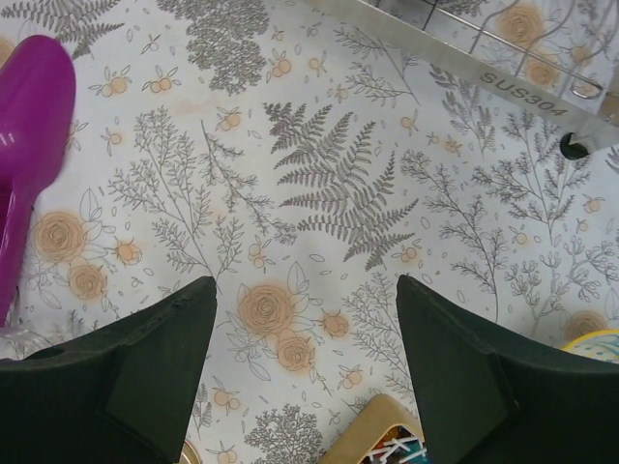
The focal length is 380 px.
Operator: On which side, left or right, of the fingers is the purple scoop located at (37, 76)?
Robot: Left
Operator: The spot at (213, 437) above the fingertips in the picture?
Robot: No
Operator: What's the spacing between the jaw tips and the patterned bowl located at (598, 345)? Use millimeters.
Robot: 264 millimeters
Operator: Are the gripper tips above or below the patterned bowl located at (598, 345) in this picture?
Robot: Above
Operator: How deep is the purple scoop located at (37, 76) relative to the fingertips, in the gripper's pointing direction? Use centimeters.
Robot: 18.6 centimeters
